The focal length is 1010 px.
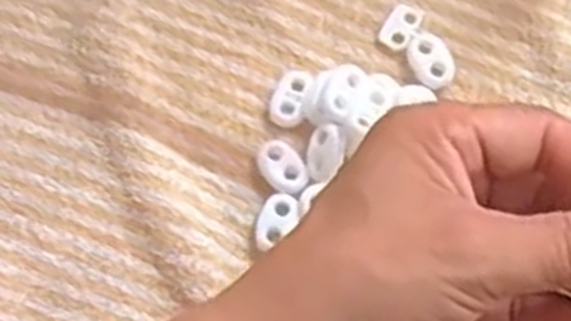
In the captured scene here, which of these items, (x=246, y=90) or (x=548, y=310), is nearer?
(x=548, y=310)

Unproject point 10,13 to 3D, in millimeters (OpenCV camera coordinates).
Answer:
(-108, -58, 397)

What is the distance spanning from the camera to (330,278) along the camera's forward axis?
0.271 metres

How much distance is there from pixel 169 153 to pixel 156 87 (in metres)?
0.028

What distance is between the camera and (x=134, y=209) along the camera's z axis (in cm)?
36.8

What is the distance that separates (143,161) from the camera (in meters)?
0.372

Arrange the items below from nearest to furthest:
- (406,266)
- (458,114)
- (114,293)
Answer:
(406,266) < (458,114) < (114,293)

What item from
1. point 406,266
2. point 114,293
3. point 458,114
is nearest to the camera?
point 406,266

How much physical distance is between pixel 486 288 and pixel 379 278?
0.097ft

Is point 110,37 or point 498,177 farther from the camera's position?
point 110,37

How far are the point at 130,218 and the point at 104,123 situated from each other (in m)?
0.039

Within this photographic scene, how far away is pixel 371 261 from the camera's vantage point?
0.883ft

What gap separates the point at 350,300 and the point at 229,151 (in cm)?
12.2

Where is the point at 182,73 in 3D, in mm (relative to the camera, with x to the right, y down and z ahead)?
(-40, -33, 387)

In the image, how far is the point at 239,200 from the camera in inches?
14.70

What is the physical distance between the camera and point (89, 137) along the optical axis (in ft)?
1.240

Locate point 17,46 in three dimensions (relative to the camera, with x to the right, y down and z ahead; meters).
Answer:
(-0.104, -0.044, 0.392)

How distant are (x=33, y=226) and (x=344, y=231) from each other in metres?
0.142

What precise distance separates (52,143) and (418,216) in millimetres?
161

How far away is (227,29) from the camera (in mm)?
395

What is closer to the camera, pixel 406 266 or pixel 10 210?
pixel 406 266

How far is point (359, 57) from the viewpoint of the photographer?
38.9 cm

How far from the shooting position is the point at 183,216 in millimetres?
365
